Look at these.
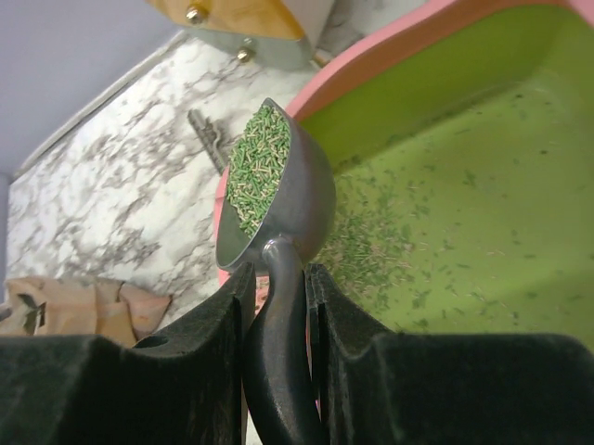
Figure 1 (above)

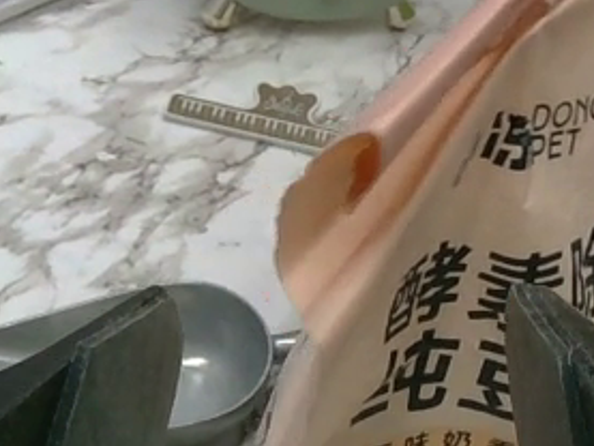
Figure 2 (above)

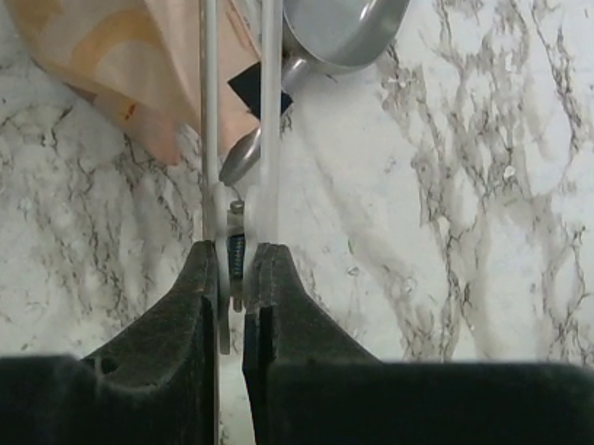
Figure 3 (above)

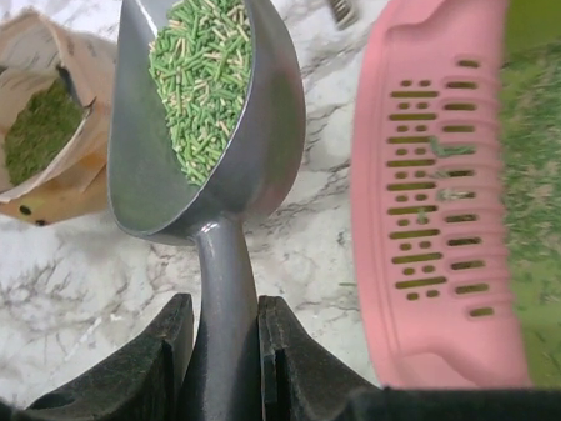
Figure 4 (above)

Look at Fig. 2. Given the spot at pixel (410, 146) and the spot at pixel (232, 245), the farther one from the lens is the spot at pixel (232, 245).
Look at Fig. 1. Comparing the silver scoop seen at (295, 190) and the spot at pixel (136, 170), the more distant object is the spot at pixel (136, 170).
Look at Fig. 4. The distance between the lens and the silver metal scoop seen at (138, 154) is 18.7 cm.
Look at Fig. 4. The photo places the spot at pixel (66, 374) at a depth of 46.2 cm.
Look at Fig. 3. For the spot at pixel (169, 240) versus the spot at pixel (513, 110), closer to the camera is the spot at pixel (169, 240).
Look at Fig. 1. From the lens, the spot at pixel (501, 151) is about 32.2 cm away.
